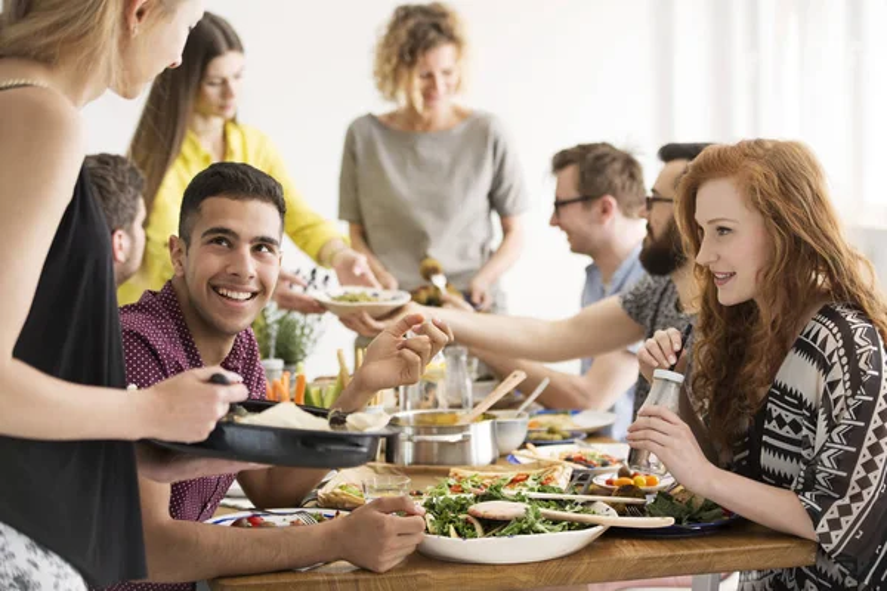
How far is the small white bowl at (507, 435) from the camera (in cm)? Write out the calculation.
Opposite edges: (507, 409), (507, 455)
True span across the view: about 10.5 cm
Apparent span = 455 - 409 = 46 px
Focal length: about 1150 px
Distance from the camera = focal length * true span / apparent span = 1150 * 10.5 / 46 = 262.5 cm
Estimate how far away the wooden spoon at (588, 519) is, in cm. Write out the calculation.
Opposite edges: (468, 508), (673, 520)
True span across the view: about 31.9 cm
Apparent span = sqrt((673 - 468)^2 + (520 - 508)^2) = 205 px
Distance from the camera = focal length * true span / apparent span = 1150 * 31.9 / 205 = 179.0 cm
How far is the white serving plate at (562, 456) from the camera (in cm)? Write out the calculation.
Opposite edges: (512, 455), (627, 453)
True span across the view: about 27.0 cm
Apparent span = sqrt((627 - 512)^2 + (455 - 453)^2) = 115 px
Distance from the camera = focal length * true span / apparent span = 1150 * 27.0 / 115 = 270.0 cm
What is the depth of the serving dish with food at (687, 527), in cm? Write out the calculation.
Opposite edges: (615, 528), (743, 521)
True span across the view: about 21.3 cm
Apparent span = sqrt((743 - 615)^2 + (528 - 521)^2) = 128 px
Distance from the camera = focal length * true span / apparent span = 1150 * 21.3 / 128 = 191.4 cm
